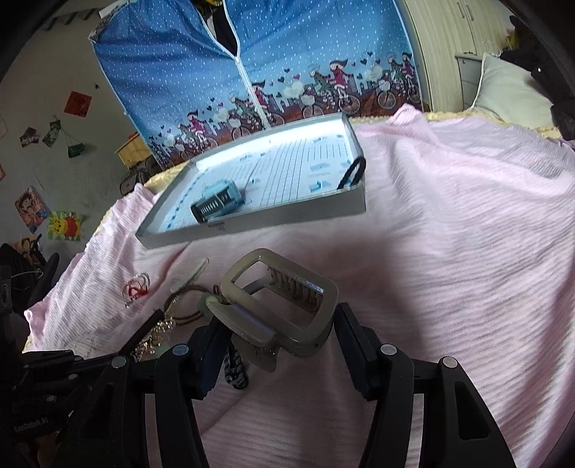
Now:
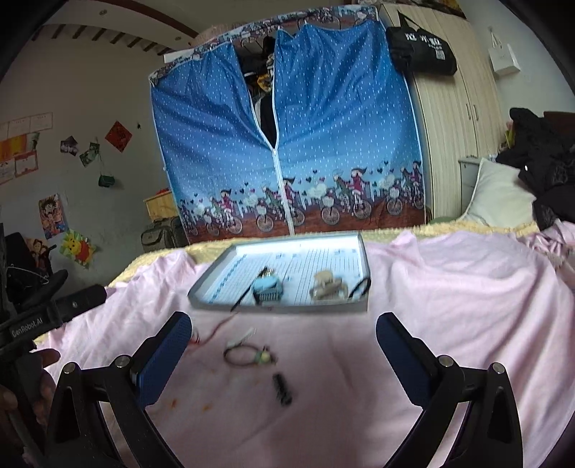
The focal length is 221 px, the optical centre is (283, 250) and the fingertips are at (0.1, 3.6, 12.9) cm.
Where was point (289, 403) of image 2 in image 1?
[244, 383]
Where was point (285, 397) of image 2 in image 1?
[236, 376]
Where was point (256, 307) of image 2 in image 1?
[204, 227]
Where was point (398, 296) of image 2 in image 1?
[412, 185]
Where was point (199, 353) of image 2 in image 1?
[146, 307]
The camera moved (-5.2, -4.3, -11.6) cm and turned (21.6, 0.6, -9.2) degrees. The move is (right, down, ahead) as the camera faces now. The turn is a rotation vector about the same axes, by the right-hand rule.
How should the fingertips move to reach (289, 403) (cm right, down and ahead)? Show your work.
Same point in image 1: (244, 383)
Lens distortion: too large to triangulate
Estimated depth: about 20.3 cm
Right of the camera: about 0.6 cm
Down from the camera: about 16.9 cm
From the fingertips = (right, down, depth) - fingertips = (0.6, 16.9, 20.3) - (0.1, 3.6, 12.9) = (0.5, 13.3, 7.4) cm
Would the fingertips close on that exact spot? no
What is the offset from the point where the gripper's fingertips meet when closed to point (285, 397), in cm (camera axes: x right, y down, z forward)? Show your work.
Same point in image 1: (236, 376)
Lens distortion: too large to triangulate
Estimated depth: about 21.1 cm
Right of the camera: about 0.1 cm
Down from the camera: about 16.7 cm
From the fingertips = (right, down, depth) - fingertips = (0.1, 16.7, 21.1) - (0.1, 3.6, 12.9) = (0.0, 13.1, 8.2) cm
Would the fingertips close on that exact spot? no
